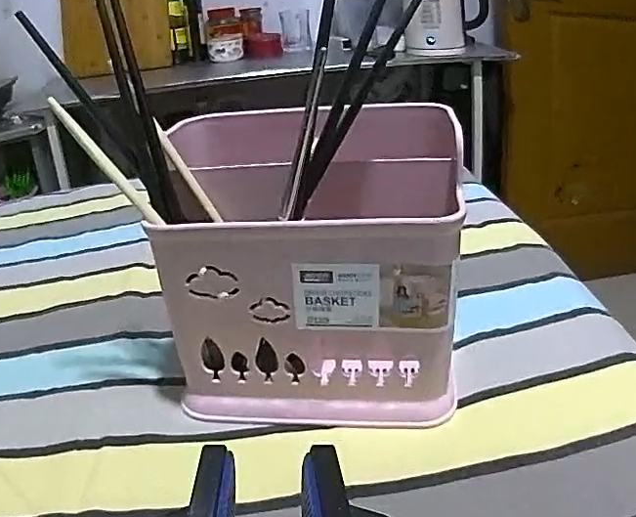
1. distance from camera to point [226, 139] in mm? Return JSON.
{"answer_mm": 340}
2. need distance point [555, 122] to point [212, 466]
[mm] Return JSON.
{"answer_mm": 1651}
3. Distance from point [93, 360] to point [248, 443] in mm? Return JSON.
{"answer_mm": 134}
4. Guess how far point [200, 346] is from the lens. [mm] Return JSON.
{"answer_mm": 295}
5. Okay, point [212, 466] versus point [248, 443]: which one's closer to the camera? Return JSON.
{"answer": "point [212, 466]"}
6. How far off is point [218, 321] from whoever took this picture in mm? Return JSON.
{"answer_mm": 286}
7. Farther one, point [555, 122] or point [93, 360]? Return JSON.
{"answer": "point [555, 122]"}
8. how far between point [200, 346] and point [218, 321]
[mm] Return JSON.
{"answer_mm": 20}
